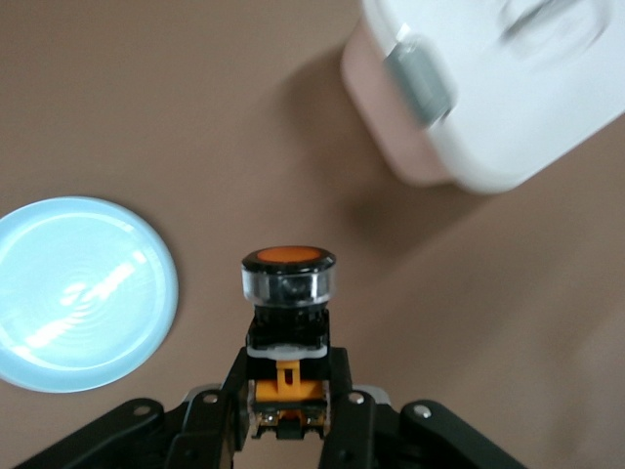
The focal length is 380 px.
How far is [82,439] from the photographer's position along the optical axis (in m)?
0.10

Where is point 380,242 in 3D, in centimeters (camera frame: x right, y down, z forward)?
(7.8, 0.5, 45.7)

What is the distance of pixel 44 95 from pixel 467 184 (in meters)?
0.41

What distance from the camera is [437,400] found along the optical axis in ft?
1.56

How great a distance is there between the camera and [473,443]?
0.10 metres

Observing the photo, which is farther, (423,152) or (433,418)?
(423,152)

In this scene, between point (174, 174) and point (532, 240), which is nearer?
point (174, 174)

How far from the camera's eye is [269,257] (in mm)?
133

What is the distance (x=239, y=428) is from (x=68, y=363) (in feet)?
1.07

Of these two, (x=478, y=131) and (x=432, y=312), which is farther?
(x=432, y=312)

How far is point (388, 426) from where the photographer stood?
111 millimetres

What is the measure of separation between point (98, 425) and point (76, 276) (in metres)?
0.32

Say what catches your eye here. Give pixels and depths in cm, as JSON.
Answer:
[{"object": "switch", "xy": [286, 282], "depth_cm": 12.0}]

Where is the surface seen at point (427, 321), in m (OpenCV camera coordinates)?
(0.140, 0.104, 0.472)

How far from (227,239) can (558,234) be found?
1.480 ft

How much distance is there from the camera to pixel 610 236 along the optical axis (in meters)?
0.55

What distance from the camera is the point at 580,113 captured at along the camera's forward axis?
13.61 inches

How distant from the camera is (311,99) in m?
0.44
